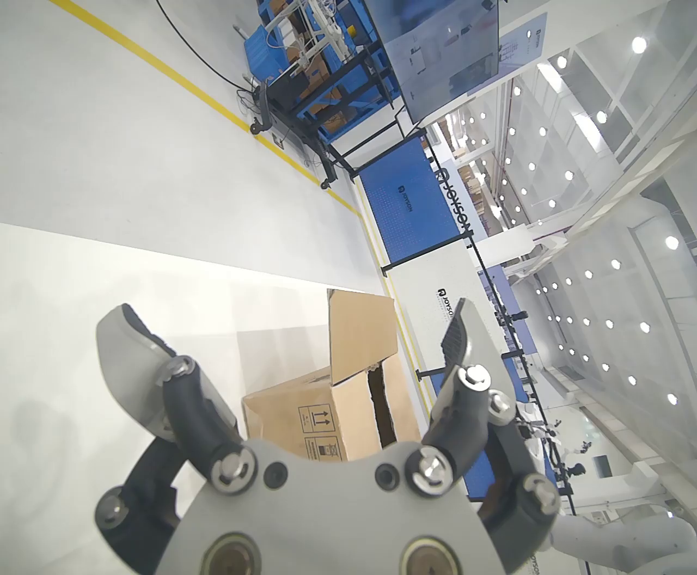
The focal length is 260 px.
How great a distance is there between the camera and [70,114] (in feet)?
2.857

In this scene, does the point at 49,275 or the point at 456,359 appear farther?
the point at 49,275

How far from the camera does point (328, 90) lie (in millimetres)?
2156

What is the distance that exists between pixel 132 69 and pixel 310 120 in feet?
5.433

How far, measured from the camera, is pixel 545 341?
616.4cm

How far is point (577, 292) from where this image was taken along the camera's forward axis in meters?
5.680

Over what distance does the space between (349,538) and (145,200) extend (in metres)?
1.326

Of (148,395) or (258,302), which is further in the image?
(258,302)

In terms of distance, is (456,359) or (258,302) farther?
(258,302)

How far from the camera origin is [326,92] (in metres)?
2.170

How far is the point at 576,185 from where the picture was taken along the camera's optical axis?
4317 mm

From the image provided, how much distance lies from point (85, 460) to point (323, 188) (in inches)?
107.01

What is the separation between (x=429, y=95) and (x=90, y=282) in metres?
2.795

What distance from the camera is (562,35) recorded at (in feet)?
7.419

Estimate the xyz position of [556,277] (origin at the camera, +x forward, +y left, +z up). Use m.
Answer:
(6.038, -5.369, 0.344)

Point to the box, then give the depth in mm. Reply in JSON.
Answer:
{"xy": [305, 403], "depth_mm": 326}

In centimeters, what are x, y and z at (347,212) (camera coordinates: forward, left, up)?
(301.9, -16.5, 92.8)

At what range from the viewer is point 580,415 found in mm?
5182
